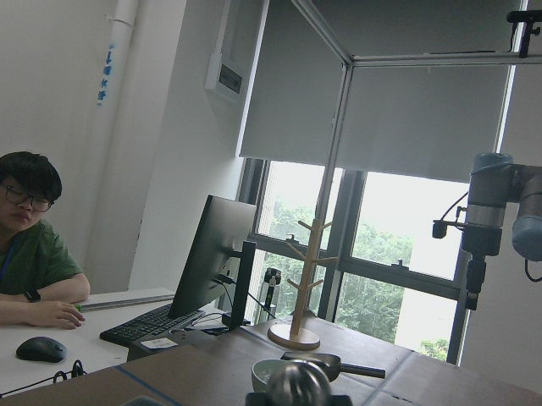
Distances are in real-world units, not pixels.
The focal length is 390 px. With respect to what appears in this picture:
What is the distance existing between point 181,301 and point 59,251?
20.93 inches

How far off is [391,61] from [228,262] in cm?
105.4

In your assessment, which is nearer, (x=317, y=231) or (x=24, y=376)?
(x=24, y=376)

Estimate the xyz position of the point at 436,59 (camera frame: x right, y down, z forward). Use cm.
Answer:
(63.3, -56.0, 150.9)

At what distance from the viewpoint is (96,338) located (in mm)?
1112

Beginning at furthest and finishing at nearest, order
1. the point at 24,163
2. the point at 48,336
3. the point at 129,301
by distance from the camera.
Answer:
the point at 129,301, the point at 24,163, the point at 48,336

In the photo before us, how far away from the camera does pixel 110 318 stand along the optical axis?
1.27 m

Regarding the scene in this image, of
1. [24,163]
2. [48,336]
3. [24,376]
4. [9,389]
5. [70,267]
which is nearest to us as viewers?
[9,389]

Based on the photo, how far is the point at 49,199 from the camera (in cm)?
123.4

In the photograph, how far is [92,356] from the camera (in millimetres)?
999

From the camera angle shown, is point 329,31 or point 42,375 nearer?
point 42,375

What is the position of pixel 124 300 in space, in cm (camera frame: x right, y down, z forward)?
(-55.5, 36.0, 148.4)

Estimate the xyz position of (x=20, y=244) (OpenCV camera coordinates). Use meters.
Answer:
(-0.791, 0.122, 1.239)

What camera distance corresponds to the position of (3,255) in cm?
121.7

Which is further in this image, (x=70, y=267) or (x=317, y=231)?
(x=70, y=267)

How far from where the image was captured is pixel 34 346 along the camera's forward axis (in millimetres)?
915

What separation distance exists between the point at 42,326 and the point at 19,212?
0.35 metres

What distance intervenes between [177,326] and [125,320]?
171 millimetres

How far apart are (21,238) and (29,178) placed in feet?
0.67

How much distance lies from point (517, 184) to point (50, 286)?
1317 millimetres

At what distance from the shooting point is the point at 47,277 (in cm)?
129.5

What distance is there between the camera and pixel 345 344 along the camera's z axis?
3.296ft

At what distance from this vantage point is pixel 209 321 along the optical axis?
4.483 feet
